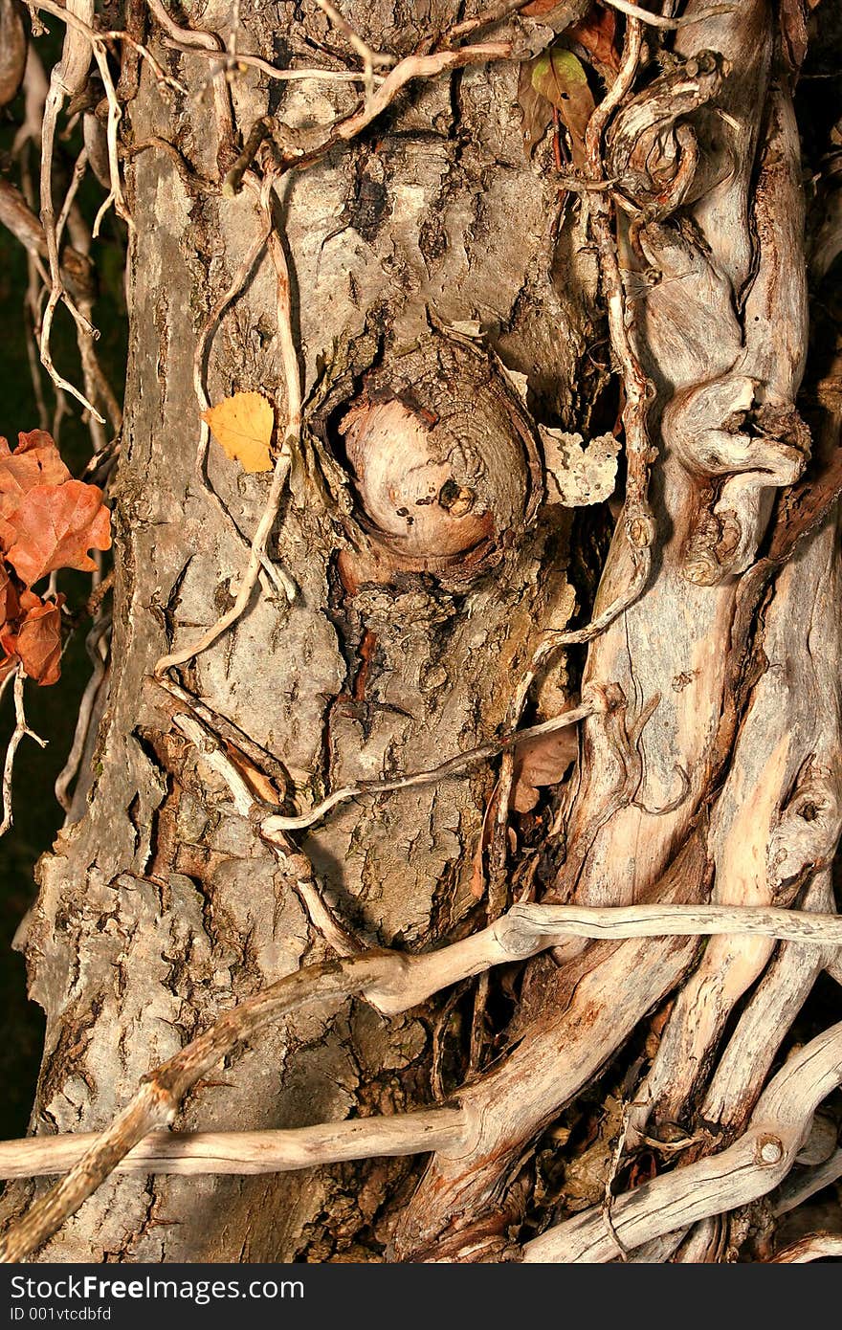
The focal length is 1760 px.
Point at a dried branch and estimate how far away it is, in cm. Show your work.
Position in the image: (628, 418)
Endpoints: (501, 903), (641, 33)
Size in the image = √((641 − 501)² + (903 − 33)²) = 881 px
Real size ≈ 38.5 cm
Distance from the camera = focal length × real size / size in the image = 1760 × 38.5 / 881 = 76.9 cm
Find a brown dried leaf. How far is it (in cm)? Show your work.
Position in the image: (565, 93)
Endpoints: (549, 47), (583, 163)
Size in the image = √((583 − 549)² + (163 − 47)²) = 121 px
Real size ≈ 5.2 cm
Distance from the camera = focal length × real size / size in the image = 1760 × 5.2 / 121 = 75.6 cm
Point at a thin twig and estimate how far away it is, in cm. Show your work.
Position in the image: (282, 451)
Endpoints: (203, 651), (270, 176)
Size in the image = √((270 − 203)² + (651 − 176)²) = 480 px
Real size ≈ 20.6 cm
Distance from the camera = focal length × real size / size in the image = 1760 × 20.6 / 480 = 75.5 cm
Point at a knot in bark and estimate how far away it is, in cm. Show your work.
Position in the image: (438, 466)
Endpoints: (430, 572), (446, 338)
Size in the image = √((446 − 430)² + (572 − 338)²) = 235 px
Real size ≈ 9.8 cm
Distance from the camera = focal length × real size / size in the image = 1760 × 9.8 / 235 = 73.4 cm
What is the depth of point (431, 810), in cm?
82.3
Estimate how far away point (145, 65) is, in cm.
78.5
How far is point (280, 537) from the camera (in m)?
0.776
